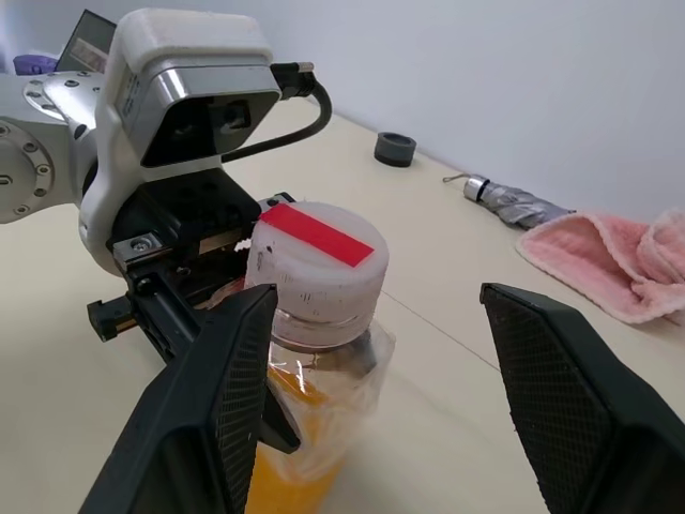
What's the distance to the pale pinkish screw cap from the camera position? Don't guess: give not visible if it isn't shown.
12.7 cm

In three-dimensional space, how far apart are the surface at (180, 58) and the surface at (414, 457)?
24.6 cm

